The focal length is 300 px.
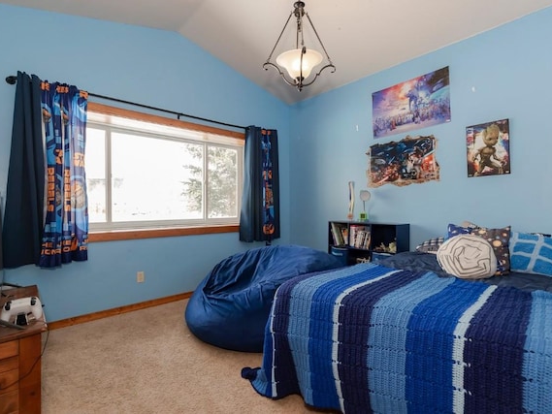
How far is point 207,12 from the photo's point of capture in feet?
9.51

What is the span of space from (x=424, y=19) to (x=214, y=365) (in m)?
3.21

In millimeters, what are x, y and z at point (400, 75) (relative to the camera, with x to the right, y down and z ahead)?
(1322, -1403, 3116)

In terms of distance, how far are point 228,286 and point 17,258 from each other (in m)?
1.63

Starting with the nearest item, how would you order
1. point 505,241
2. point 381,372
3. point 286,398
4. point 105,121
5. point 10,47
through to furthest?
1. point 381,372
2. point 286,398
3. point 505,241
4. point 10,47
5. point 105,121

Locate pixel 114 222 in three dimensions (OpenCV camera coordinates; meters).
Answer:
(-1.63, 0.16, 3.03)

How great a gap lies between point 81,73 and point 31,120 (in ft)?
2.11

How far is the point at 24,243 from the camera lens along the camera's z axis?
7.78 ft

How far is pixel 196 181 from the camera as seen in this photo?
3620mm

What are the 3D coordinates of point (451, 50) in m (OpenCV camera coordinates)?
(1.65, -1.47, 2.75)

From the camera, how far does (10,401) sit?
131 cm

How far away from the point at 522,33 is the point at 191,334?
360 centimetres

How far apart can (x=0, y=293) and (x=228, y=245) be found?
2200 millimetres

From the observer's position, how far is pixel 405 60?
306cm

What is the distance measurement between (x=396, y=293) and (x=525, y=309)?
49 cm

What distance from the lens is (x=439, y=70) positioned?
2.82m

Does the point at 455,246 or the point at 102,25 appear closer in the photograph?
the point at 455,246

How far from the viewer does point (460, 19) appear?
2.49 meters

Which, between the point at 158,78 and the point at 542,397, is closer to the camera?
the point at 542,397

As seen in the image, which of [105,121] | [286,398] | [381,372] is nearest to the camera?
[381,372]

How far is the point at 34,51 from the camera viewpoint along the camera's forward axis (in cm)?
249

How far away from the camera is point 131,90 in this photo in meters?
2.96

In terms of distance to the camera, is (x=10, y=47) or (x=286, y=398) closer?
(x=286, y=398)
